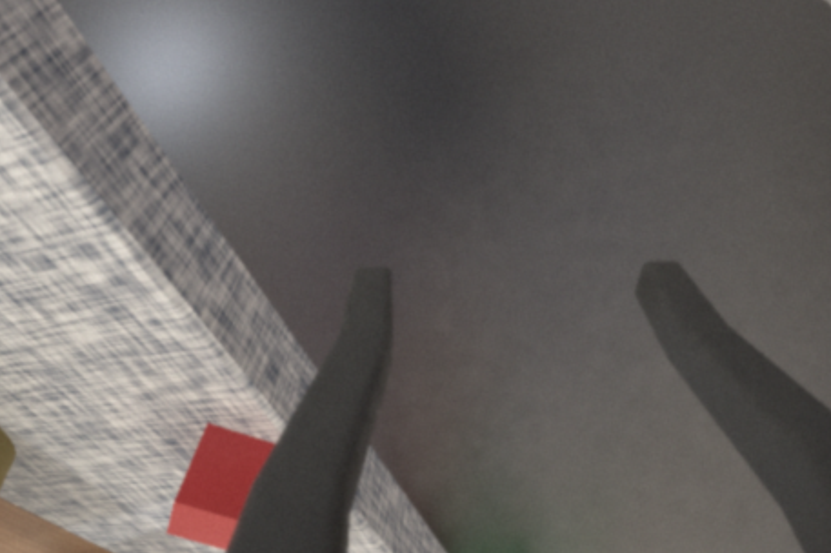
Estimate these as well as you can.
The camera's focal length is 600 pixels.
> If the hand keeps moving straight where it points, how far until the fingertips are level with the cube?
1.5 cm
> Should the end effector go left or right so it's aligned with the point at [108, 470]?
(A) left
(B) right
(A) left
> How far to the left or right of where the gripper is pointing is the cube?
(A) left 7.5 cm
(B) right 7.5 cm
(A) left 7.5 cm
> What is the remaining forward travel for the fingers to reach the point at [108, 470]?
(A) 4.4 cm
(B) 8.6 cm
(A) 4.4 cm
